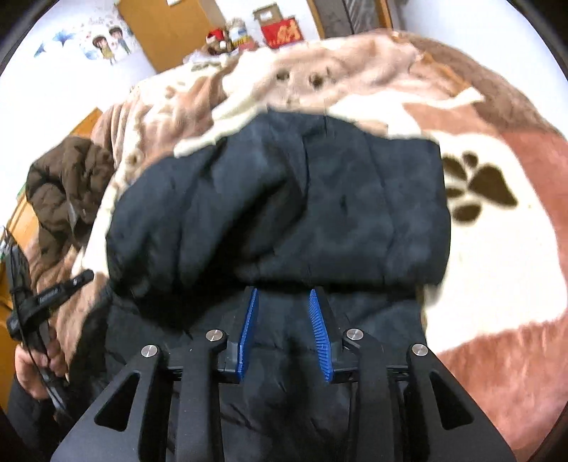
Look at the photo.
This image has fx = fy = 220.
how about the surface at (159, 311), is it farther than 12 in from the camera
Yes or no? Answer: No
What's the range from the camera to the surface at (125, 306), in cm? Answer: About 24 cm
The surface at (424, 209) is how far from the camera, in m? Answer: About 0.15 m
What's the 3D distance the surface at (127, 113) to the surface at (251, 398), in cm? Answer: About 88 cm
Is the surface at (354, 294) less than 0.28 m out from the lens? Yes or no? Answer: Yes
